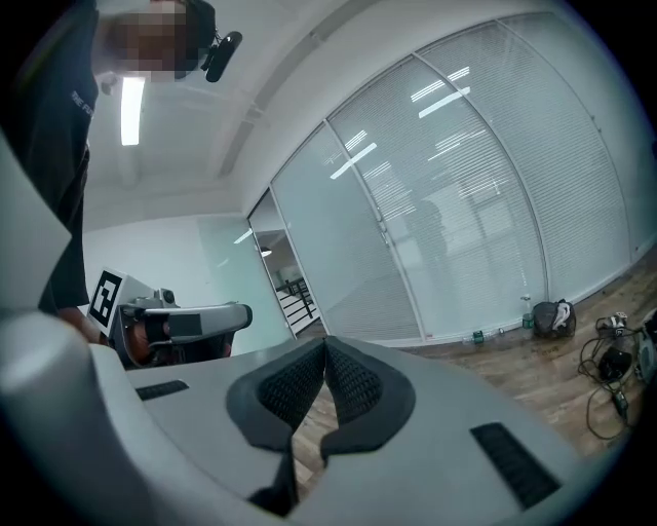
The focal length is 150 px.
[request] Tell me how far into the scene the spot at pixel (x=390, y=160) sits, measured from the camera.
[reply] 3.5 feet
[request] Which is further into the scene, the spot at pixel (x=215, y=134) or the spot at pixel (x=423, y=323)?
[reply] the spot at pixel (x=215, y=134)
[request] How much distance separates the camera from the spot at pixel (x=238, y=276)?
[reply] 7.1 feet
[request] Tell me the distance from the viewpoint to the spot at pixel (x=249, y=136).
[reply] 6.8 feet
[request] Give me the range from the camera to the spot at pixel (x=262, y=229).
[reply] 8.4 feet
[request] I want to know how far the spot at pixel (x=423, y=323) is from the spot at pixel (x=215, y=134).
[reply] 11.9 feet
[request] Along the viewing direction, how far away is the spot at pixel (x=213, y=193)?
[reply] 7.6 feet
